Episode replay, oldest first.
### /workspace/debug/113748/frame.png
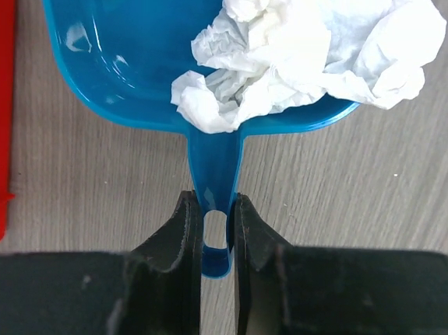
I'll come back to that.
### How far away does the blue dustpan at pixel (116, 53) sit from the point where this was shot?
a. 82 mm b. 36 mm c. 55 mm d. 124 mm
d.

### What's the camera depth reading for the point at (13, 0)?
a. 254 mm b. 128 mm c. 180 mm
c.

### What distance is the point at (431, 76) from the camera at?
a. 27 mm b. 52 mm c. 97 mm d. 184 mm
d.

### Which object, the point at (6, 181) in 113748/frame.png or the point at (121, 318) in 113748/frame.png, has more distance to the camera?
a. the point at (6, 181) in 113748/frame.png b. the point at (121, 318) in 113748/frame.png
a.

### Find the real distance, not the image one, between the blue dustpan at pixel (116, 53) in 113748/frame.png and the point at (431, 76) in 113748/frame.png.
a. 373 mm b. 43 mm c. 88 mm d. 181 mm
d.

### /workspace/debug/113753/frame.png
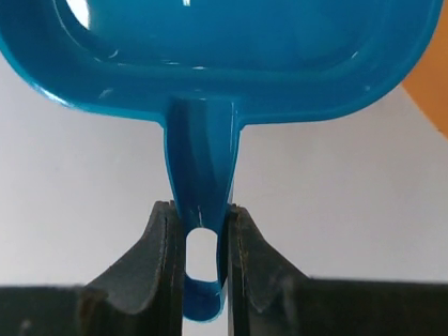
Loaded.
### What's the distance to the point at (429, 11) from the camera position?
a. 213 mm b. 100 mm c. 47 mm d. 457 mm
b.

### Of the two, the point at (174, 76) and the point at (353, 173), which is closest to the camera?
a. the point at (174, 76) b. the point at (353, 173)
a.

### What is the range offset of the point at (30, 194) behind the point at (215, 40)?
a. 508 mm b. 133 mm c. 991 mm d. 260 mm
b.

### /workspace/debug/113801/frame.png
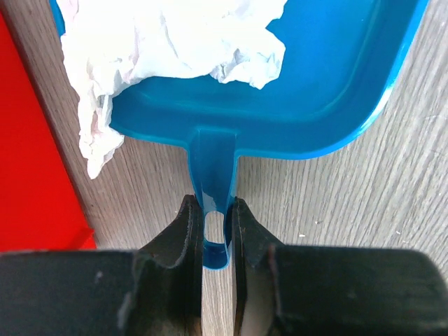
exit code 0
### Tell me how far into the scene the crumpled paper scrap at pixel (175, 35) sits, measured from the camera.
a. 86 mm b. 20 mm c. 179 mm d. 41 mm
a.

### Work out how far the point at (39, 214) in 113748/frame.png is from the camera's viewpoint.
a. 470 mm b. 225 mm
b.

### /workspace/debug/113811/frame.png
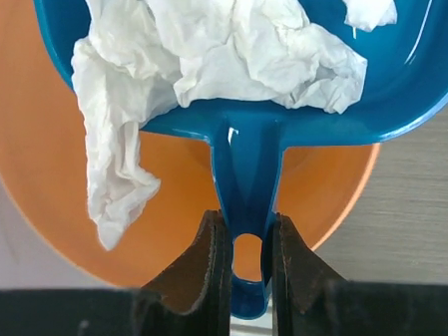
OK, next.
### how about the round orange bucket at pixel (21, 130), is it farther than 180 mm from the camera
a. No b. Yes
b.

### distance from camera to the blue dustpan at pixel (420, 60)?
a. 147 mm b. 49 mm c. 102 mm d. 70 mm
c.

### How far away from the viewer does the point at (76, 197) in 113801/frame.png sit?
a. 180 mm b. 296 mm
a.

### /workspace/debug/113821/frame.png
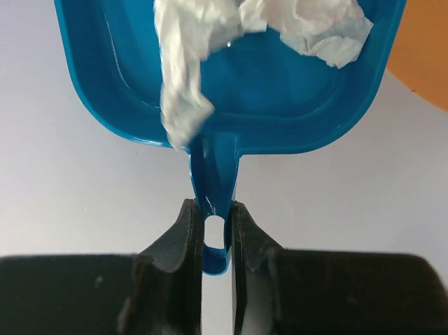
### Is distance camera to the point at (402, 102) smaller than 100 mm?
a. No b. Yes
a.

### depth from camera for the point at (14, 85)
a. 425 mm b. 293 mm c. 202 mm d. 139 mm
c.

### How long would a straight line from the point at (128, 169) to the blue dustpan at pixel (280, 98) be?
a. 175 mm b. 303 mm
a.

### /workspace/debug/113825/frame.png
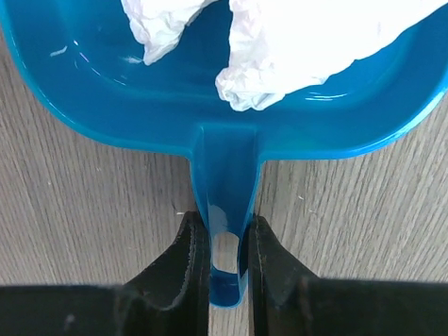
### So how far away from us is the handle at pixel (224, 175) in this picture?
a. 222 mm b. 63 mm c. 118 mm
c.

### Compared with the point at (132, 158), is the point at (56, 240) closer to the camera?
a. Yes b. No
b.

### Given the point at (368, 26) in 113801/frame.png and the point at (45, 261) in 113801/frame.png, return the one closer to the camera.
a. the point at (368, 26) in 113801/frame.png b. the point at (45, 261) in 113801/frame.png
b.

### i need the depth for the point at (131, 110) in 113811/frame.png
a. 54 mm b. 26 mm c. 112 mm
c.

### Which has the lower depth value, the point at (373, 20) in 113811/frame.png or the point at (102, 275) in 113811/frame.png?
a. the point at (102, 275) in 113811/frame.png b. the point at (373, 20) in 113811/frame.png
b.

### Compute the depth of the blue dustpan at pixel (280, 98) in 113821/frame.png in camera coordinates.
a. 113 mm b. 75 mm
a.

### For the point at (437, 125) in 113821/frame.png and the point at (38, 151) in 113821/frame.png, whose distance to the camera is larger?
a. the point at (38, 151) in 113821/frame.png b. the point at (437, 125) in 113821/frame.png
b.

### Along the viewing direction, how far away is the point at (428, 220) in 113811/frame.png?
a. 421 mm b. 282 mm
a.

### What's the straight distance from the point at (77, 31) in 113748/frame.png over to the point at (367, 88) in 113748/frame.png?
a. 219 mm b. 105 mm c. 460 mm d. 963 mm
b.

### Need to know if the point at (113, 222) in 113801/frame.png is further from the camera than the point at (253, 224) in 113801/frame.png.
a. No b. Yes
b.

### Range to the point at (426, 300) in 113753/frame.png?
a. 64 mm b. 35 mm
b.

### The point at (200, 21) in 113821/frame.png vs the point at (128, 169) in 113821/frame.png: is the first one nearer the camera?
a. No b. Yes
b.

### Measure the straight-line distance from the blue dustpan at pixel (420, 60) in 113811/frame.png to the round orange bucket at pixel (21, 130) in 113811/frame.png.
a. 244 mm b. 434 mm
a.

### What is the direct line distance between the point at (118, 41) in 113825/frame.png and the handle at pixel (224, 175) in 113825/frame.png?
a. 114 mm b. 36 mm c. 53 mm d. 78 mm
c.

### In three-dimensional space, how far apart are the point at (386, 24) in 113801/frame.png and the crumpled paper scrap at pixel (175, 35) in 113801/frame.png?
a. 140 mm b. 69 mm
b.

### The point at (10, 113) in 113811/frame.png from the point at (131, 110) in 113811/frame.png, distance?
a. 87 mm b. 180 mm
b.

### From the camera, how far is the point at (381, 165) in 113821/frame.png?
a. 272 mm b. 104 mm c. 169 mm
a.

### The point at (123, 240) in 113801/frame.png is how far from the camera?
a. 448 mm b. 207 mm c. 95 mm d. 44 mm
b.

